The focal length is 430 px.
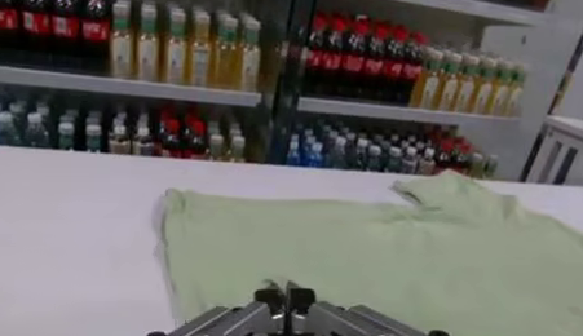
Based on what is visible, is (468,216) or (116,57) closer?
(468,216)

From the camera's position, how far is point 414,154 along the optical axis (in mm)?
1530

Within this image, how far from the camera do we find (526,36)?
1629mm

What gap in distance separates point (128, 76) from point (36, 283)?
966 millimetres

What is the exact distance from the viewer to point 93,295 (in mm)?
307

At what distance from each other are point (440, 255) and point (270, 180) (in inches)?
8.72

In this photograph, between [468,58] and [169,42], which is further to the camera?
[468,58]

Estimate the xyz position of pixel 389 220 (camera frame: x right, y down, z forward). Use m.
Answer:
(0.117, 0.063, 0.520)

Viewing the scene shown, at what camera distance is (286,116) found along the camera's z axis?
1.243 meters

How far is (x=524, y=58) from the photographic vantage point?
1.635 metres

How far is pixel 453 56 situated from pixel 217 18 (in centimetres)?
77.7

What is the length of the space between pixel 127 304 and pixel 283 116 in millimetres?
970

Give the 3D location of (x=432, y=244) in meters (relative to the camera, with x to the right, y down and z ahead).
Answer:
(0.158, 0.087, 0.491)

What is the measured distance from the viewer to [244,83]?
1.273 metres

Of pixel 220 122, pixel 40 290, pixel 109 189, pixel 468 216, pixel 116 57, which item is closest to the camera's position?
pixel 40 290

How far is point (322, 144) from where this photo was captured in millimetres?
1504

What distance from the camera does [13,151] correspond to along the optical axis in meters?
0.481

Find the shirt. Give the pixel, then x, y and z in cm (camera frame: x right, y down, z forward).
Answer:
[425,270], at (13.5, 10.4, 43.7)
